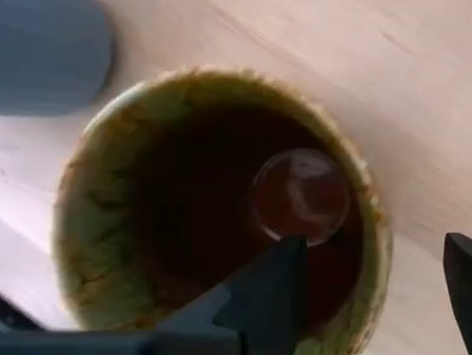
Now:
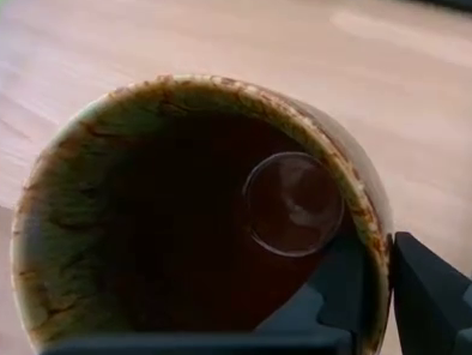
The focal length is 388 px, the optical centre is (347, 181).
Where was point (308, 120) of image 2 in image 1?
moved
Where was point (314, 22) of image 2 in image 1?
out of view
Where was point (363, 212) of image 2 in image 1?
moved
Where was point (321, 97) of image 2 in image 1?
out of view
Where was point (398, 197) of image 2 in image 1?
out of view
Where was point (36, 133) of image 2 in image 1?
out of view
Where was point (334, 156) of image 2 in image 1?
moved
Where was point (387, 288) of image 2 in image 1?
on the gripper
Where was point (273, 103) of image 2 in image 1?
moved
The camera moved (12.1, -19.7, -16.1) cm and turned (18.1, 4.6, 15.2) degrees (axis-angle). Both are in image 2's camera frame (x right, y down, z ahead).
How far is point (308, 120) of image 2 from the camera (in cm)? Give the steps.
Same point in image 1: it moved, so can't triangulate
Depth by eye ≈ 8.6 cm
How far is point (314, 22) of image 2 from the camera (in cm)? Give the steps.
Same point in image 1: out of view, so can't triangulate
Depth by eye ≈ 44.4 cm
